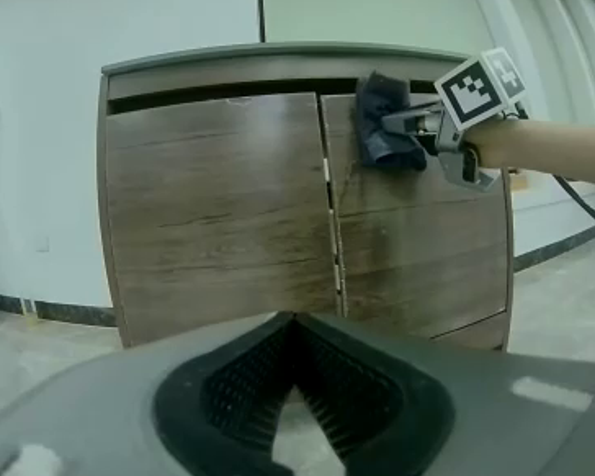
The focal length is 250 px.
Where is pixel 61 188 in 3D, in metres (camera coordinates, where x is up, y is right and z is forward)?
(0.168, -1.002, 0.775)

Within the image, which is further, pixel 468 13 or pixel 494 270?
pixel 468 13

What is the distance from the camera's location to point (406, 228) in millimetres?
390

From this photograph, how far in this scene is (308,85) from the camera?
351mm

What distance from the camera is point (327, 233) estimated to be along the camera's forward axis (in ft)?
1.246

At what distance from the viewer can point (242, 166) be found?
353mm

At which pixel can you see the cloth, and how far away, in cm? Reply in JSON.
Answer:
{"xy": [384, 121], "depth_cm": 32.8}

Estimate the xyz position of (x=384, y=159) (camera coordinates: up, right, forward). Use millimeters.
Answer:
(115, 133, 345)

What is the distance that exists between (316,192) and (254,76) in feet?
0.702

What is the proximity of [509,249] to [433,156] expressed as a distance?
25.5 cm

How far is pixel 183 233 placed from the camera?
13.96 inches

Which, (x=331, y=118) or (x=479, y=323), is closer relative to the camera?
(x=331, y=118)

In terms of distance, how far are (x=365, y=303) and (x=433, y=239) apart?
159 mm

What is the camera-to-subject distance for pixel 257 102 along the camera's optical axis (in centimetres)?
34.3

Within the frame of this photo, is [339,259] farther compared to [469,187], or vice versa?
[339,259]

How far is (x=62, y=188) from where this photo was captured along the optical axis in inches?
30.55

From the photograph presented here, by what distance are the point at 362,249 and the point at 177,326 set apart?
32.2 centimetres

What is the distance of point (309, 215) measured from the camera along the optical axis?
37.4 centimetres
